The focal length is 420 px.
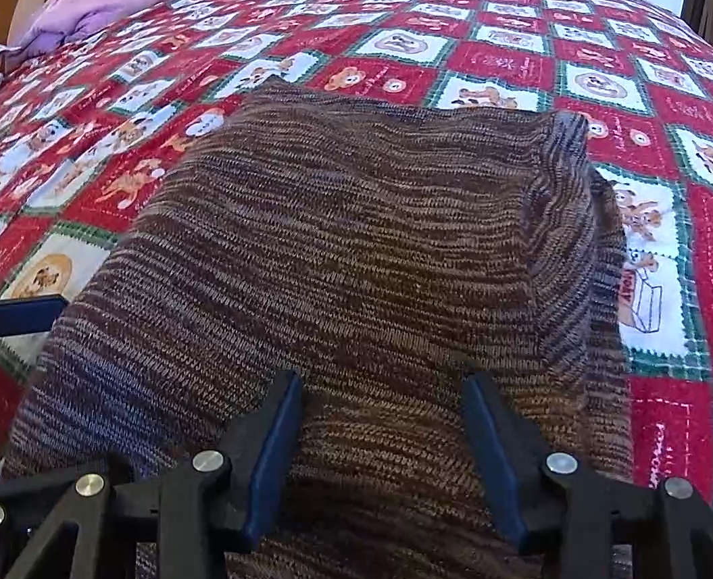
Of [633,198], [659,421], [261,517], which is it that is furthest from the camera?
[633,198]

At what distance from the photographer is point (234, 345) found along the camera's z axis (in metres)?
0.127

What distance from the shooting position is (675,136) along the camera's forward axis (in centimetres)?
23.3

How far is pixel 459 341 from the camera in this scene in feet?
0.410

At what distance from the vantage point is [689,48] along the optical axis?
38.9 cm

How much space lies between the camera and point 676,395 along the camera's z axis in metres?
0.121

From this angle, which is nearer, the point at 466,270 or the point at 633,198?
the point at 466,270

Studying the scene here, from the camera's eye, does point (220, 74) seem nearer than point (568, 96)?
No

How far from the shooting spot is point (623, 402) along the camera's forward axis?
0.110 meters

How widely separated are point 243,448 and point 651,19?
0.829 metres

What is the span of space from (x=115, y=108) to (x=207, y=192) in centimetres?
33.0

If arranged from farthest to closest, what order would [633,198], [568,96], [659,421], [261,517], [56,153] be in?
[56,153]
[568,96]
[633,198]
[659,421]
[261,517]

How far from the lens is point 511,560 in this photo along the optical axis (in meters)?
0.088

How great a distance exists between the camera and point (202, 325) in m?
0.128

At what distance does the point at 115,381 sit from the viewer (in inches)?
4.49

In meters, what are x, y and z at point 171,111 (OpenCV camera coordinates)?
(-0.162, -0.152, 0.311)

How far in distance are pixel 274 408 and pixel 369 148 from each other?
0.412 feet

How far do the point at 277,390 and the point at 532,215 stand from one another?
0.108m

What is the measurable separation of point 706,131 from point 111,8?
1332 millimetres

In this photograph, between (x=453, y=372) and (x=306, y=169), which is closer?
(x=453, y=372)

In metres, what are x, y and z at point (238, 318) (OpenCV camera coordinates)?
(-0.039, 0.010, 0.132)

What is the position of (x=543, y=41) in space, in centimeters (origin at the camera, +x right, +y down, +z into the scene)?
(20.6, -27.7, 36.8)

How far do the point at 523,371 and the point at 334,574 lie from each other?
0.082 metres
